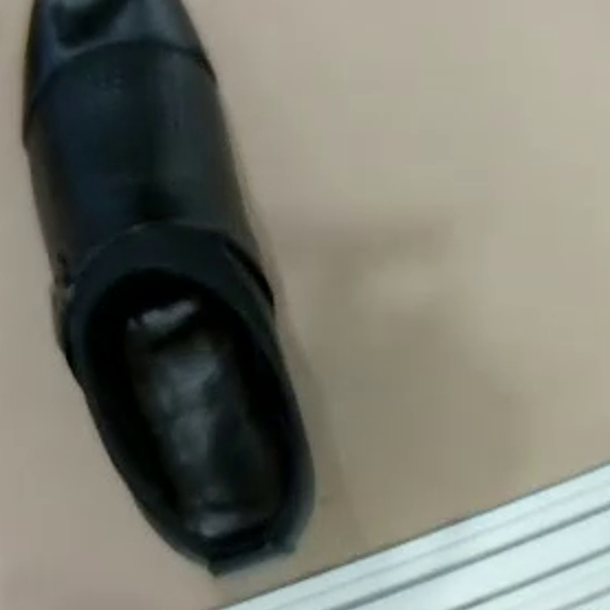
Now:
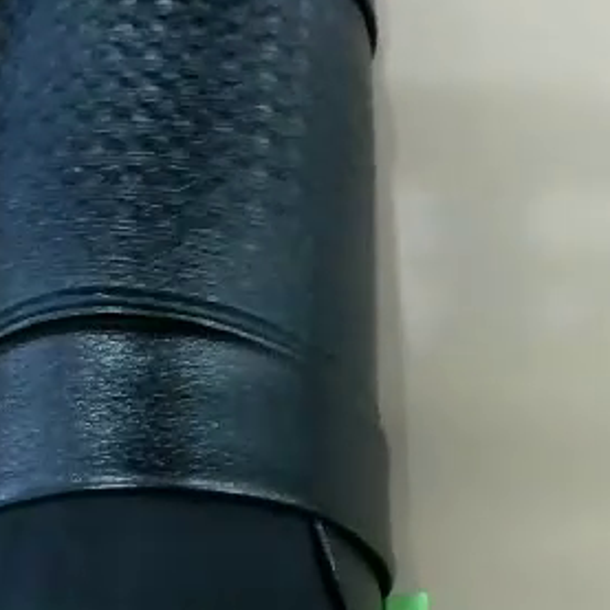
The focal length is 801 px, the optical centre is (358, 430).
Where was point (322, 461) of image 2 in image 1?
[236, 230]
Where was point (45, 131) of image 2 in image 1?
[91, 142]
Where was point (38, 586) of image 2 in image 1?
[140, 281]
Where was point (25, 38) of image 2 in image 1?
[67, 111]
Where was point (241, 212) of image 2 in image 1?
[180, 152]
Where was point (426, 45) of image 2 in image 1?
[237, 81]
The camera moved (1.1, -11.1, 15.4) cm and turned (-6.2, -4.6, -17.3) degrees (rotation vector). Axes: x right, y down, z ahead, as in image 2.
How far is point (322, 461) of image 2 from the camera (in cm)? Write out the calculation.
Same point in image 1: (236, 230)
Lens distortion: small
Without the rotation = (236, 230) rotated by (6.2, 4.6, 17.3) degrees = (377, 119)
Parallax in y = 119 - 461 = -342 px
Pixels from centre = 119 - 430 = -311 px
Depth = (focal length · move down - pixels from centre · move ahead) / parallax = (801 · (-11.1) - (-311) · 15.4) / (-342) = (-8891.1 - (-4789.4)) / (-342) = -4101.7 / (-342) = 12.0 cm
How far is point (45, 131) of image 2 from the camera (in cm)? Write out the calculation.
Same point in image 1: (91, 142)
Lens distortion: too large to triangulate
Depth ≈ 11.1 cm
